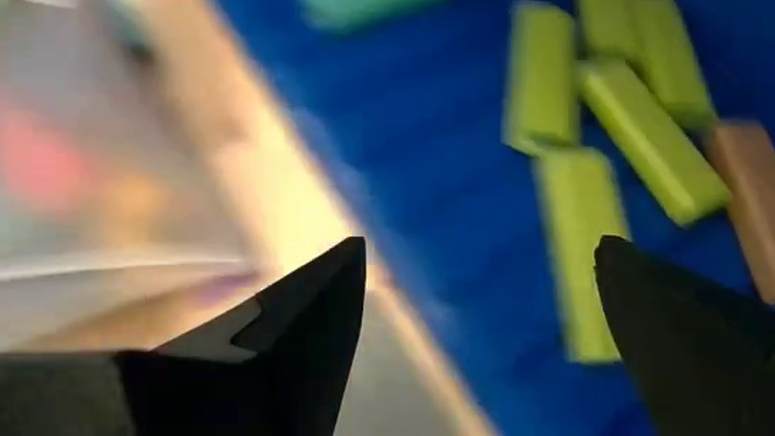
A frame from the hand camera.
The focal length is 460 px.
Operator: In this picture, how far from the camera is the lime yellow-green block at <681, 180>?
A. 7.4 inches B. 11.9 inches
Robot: A
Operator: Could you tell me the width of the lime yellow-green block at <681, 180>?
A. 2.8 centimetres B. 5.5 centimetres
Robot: A
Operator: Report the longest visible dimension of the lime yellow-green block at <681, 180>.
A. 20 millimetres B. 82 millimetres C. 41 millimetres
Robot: B
